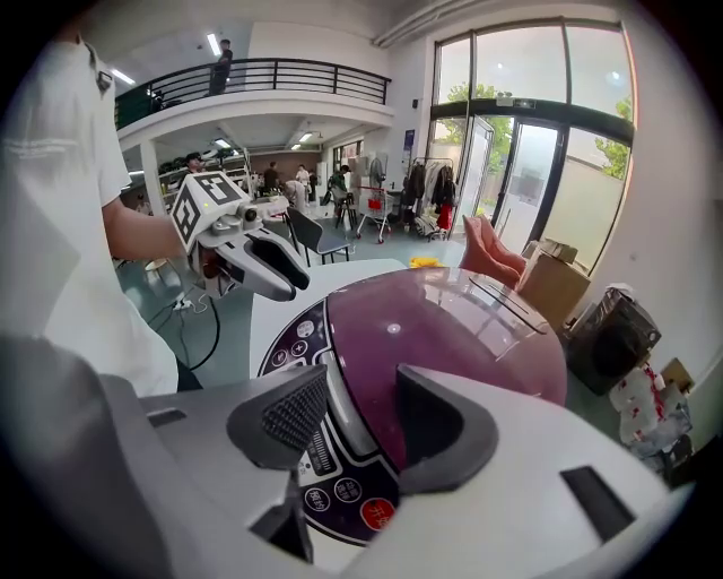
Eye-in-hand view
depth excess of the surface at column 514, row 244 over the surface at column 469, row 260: 0.74 metres
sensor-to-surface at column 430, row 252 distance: 2.74 metres
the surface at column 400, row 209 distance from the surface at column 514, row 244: 2.47 metres
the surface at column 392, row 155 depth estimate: 3.62 metres
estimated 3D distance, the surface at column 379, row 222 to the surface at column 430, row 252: 1.29 metres
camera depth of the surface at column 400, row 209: 3.75 metres
